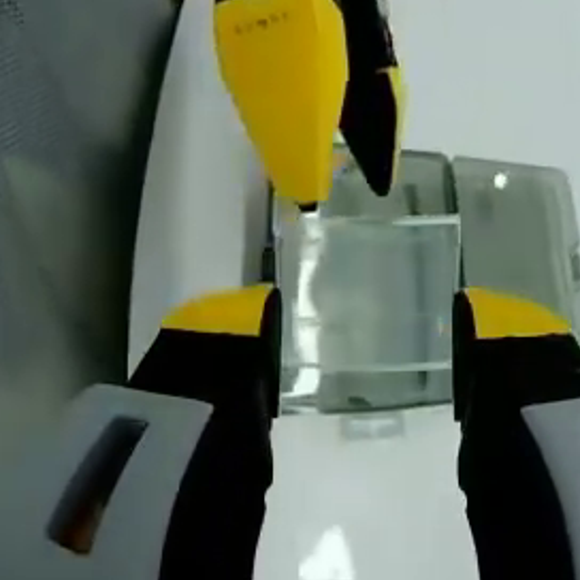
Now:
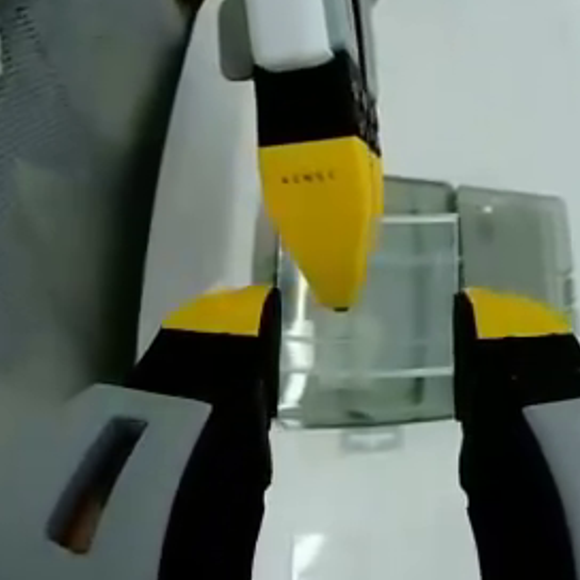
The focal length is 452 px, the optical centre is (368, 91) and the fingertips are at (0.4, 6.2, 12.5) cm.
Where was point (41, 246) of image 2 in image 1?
[32, 243]
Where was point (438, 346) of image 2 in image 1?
[440, 326]
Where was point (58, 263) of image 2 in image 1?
[47, 258]
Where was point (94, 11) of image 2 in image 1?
out of view
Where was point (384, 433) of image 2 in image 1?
[385, 419]
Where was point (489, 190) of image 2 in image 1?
[486, 161]
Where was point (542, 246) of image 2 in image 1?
[546, 220]
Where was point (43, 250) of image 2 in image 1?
[34, 247]
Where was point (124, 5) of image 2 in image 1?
out of view
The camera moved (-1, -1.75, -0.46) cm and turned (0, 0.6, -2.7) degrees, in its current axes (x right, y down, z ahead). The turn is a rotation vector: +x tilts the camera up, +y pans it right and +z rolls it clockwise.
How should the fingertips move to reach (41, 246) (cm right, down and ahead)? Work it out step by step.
In image 1: (32, 243)
Lens distortion: too large to triangulate
Depth by eye ≈ 18.1 cm
Right of the camera ≈ -17.2 cm
Down from the camera ≈ 8.1 cm
Offset = (right, down, depth) − fingertips = (-17.2, 8.1, 18.1) − (0.4, 6.2, 12.5) = (-17.6, 1.9, 5.6) cm
Between the fingers? no
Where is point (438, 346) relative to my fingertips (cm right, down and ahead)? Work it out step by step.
In image 1: (440, 326)
Lens distortion: too large to triangulate
Depth by eye ≈ 26.0 cm
Right of the camera ≈ 4.5 cm
Down from the camera ≈ 16.7 cm
Offset = (right, down, depth) − fingertips = (4.5, 16.7, 26.0) − (0.4, 6.2, 12.5) = (4.1, 10.5, 13.5) cm
Between the fingers? no
